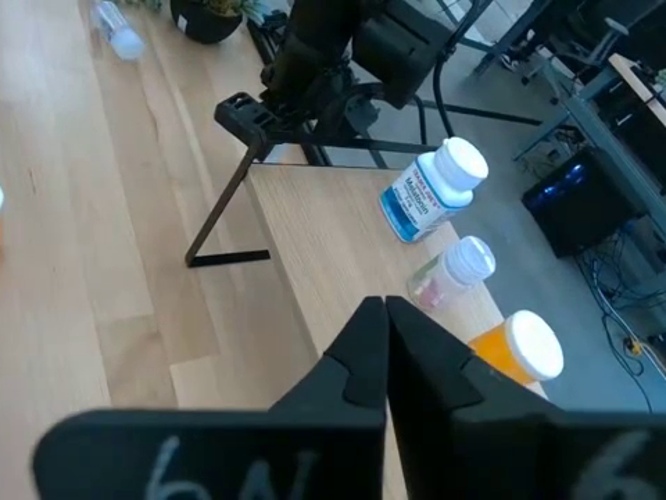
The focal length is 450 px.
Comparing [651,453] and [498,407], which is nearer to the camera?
[651,453]

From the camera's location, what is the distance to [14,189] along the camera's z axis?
38.5cm

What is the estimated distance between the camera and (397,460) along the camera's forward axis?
271mm

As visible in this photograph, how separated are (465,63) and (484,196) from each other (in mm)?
1554

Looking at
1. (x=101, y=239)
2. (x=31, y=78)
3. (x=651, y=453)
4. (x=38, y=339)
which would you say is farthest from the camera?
(x=31, y=78)

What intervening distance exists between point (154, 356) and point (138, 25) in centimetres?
44.3

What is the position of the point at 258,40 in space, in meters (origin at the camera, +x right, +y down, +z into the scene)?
(-0.115, -0.322, 0.688)

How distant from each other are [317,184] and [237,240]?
15.1 centimetres

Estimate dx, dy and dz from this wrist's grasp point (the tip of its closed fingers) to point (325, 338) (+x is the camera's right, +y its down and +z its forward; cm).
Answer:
(-1.6, 3.9, 17.9)

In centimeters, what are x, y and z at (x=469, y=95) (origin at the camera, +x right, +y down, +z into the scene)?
(101.6, -115.2, 332.2)

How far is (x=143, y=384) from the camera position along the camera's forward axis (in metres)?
0.356

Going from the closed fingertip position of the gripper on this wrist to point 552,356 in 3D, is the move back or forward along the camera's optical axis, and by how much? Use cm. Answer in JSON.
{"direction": "forward", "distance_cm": 18.1}

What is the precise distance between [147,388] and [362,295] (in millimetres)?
188

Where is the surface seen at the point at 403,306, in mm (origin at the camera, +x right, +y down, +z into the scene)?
(16, 13, 103)

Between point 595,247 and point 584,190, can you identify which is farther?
point 595,247

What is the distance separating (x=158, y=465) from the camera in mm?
35

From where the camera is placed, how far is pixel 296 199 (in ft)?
1.118

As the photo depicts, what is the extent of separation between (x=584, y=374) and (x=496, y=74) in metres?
2.717

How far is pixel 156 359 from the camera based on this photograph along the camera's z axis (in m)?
0.371

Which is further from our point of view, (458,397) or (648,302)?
(648,302)

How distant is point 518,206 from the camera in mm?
2833

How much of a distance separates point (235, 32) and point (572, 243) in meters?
2.602

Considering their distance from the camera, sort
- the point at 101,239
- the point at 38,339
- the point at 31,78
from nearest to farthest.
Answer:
the point at 38,339, the point at 101,239, the point at 31,78

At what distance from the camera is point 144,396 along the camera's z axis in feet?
1.155

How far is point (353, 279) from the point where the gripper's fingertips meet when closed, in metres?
0.219

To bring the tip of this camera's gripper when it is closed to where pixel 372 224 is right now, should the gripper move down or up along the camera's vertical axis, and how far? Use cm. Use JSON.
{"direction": "up", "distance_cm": 3.9}

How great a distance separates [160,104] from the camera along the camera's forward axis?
0.525 meters
